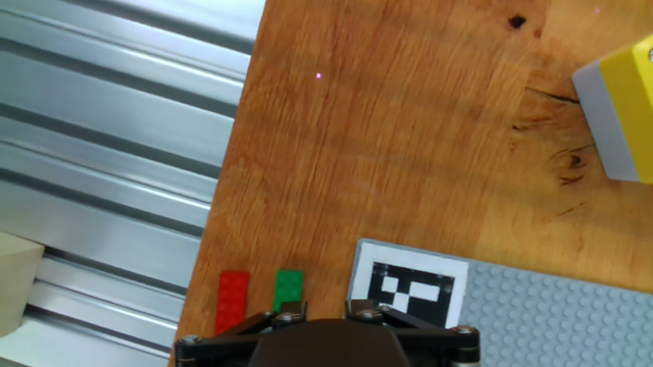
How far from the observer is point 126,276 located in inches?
11.57

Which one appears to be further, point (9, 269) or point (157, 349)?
point (157, 349)

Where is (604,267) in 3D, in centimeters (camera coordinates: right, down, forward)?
(16.6, 4.7, 28.0)

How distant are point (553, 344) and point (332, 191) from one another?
16.4 cm

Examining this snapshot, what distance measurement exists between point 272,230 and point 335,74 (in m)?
0.103

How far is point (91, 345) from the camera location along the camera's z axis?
29.7cm

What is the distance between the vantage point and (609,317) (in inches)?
11.00

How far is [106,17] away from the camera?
286 millimetres

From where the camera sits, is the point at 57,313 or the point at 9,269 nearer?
the point at 9,269

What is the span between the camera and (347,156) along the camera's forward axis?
283 millimetres

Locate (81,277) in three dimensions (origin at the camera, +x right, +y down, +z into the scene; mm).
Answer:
(-159, 56, 295)

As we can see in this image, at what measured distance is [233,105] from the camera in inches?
11.24

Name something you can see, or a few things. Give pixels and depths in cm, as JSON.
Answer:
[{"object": "green brick", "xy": [290, 290], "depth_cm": 28.0}, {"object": "black-and-white square marker", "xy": [410, 290], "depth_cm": 28.1}, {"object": "yellow container", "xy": [620, 112], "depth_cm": 23.8}, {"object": "red brick", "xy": [235, 299], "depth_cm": 27.9}, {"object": "grey studded baseplate", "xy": [571, 316], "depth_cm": 28.0}]

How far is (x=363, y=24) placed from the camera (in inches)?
10.98

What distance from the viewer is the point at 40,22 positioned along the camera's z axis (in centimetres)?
28.8

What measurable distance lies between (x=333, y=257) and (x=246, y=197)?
66mm

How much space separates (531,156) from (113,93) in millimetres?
259
